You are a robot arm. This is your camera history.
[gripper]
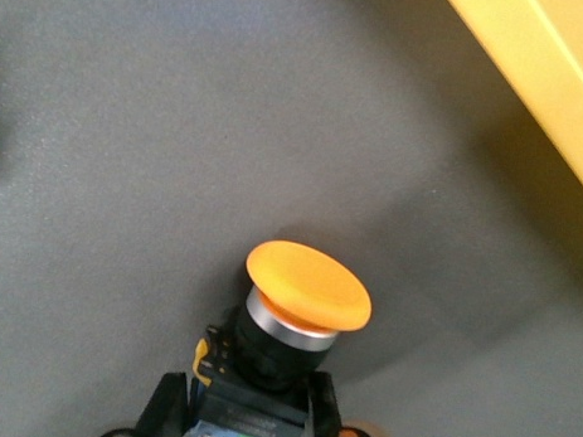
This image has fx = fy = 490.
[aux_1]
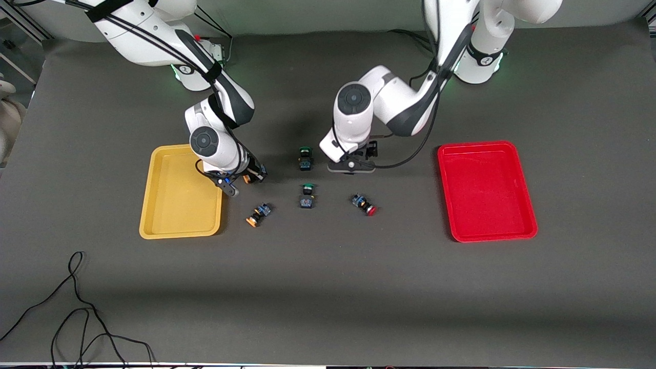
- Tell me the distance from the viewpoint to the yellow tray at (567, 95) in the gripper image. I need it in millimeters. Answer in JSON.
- {"value_mm": 121}
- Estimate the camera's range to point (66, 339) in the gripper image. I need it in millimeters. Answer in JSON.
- {"value_mm": 161}
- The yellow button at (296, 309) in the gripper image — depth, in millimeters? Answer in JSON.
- {"value_mm": 134}
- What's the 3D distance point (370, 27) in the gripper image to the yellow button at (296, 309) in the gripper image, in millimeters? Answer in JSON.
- {"value_mm": 82}
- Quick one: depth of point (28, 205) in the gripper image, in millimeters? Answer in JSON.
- {"value_mm": 147}
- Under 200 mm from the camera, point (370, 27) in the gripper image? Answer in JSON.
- {"value": true}
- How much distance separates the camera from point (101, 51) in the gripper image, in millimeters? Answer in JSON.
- {"value_mm": 136}
